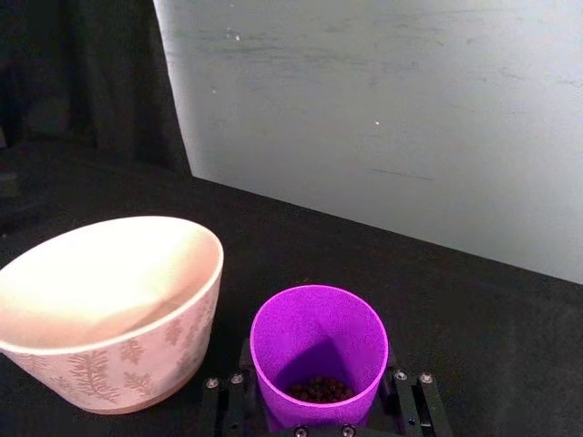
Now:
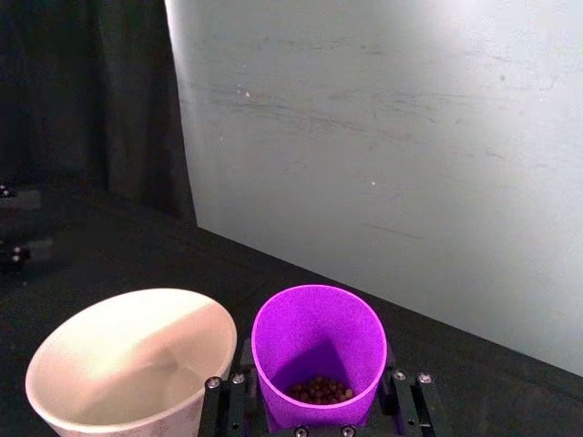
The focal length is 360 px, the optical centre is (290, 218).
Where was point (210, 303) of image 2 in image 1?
[197, 228]
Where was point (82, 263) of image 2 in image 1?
[66, 215]
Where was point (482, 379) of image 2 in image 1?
[507, 302]
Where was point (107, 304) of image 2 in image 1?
[78, 233]
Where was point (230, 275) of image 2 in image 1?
[224, 217]
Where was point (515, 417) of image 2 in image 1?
[547, 338]
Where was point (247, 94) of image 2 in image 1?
[237, 37]
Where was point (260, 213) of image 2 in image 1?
[259, 168]
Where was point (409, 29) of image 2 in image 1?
out of view
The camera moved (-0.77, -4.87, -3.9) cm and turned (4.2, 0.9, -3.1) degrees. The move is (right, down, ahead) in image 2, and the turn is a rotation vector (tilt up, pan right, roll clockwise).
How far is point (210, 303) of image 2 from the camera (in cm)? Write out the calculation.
Same point in image 1: (197, 228)
Lens distortion: small
With the camera's turn undone = (197, 228) rotated by (-4.2, -0.9, 3.1) degrees = (189, 249)
Parallax in y = 249 - 303 = -54 px
Pixels from centre = 249 - 218 = 31 px
Depth = (focal length * move down - pixels from centre * move ahead) / parallax = (360 * (-4.87) - 31 * (-3.9)) / (-54) = (-1753.2 - (-120.9)) / (-54) = -1632.3 / (-54) = 30.2 cm
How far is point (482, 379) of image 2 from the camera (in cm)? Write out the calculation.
Same point in image 1: (507, 302)
Lens distortion: small
With the camera's turn undone = (507, 302) rotated by (-4.2, -0.9, 3.1) degrees = (498, 341)
Parallax in y = 341 - 379 = -38 px
Pixels from centre = 341 - 218 = 123 px
Depth = (focal length * move down - pixels from centre * move ahead) / parallax = (360 * (-4.87) - 123 * (-3.9)) / (-38) = (-1753.2 - (-479.7)) / (-38) = -1273.5 / (-38) = 33.5 cm
